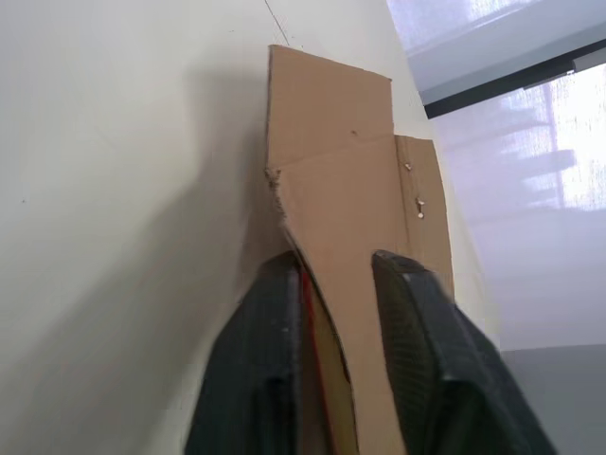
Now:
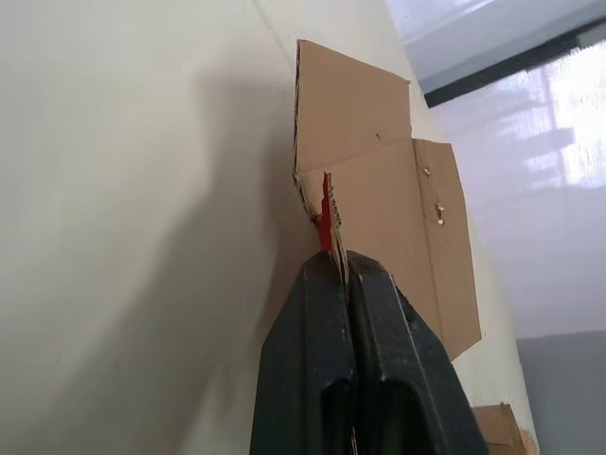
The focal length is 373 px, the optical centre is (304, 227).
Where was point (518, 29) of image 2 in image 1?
[524, 49]
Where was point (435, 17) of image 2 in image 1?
[443, 32]
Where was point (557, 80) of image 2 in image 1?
[560, 101]
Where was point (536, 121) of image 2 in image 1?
[537, 141]
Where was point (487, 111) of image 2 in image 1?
[489, 127]
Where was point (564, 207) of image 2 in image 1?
[560, 227]
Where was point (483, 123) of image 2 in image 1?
[484, 139]
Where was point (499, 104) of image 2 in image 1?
[501, 122]
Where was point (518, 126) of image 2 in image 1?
[518, 145]
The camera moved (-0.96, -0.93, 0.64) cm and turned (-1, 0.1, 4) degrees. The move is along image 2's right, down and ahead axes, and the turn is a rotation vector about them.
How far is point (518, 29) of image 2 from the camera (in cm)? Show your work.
Match in image 1: (524, 49)
Lens distortion: small
Corrected for the turn = (524, 49) rotated by (1, -0.1, -4) degrees = (512, 26)
Disparity in x = 512 − 518 = -6 px, too small to triangulate
Depth by eye ≈ 75.2 cm
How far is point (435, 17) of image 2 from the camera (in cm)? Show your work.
Match in image 1: (443, 32)
Lens distortion: small
Corrected for the turn = (443, 32) rotated by (1, -0.1, -4) degrees = (429, 14)
Disparity in x = 429 − 435 = -6 px, too small to triangulate
Depth by eye ≈ 75.6 cm
